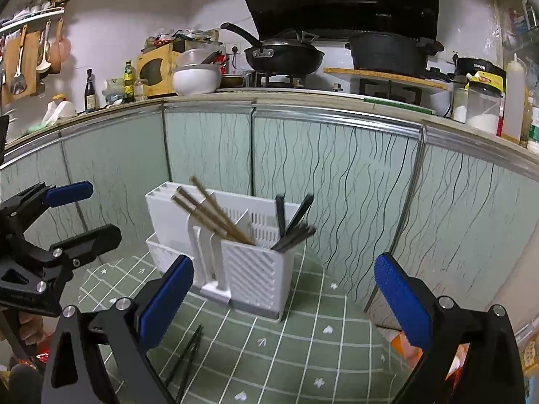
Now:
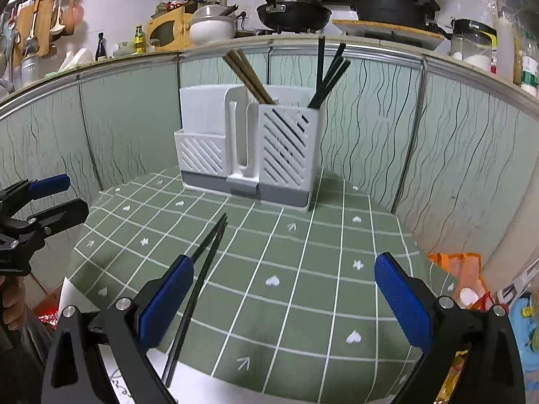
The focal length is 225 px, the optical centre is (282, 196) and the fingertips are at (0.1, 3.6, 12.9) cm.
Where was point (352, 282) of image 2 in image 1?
[311, 399]
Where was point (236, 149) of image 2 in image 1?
[206, 267]
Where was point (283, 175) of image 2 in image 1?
[253, 296]
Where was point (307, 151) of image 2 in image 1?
[274, 283]
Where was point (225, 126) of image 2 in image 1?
[192, 248]
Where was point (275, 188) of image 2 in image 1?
[246, 305]
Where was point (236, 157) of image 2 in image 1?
[207, 273]
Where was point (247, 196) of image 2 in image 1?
[222, 303]
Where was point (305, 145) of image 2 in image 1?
[272, 279]
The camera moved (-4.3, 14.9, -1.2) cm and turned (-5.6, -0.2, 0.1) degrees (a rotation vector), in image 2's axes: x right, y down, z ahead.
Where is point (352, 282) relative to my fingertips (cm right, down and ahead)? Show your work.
In image 1: (311, 399)
Lens distortion: too large to triangulate
Depth by eye ≈ 24.2 cm
Right of the camera ≈ 8.3 cm
Down from the camera ≈ 10.2 cm
Offset = (right, down, depth) - fingertips = (8.3, 10.2, 24.2) - (0.1, 3.6, 12.9) = (8.2, 6.6, 11.3) cm
Is that point where the fingertips would close? no
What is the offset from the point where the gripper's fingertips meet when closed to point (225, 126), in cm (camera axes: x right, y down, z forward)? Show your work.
In image 1: (192, 248)
Lens distortion: too large to triangulate
Depth by eye ≈ 31.4 cm
Right of the camera ≈ -8.5 cm
Down from the camera ≈ -10.4 cm
Offset = (right, down, depth) - fingertips = (-8.5, -10.4, 31.4) - (0.1, 3.6, 12.9) = (-8.6, -14.0, 18.5) cm
Is that point where the fingertips would close? no
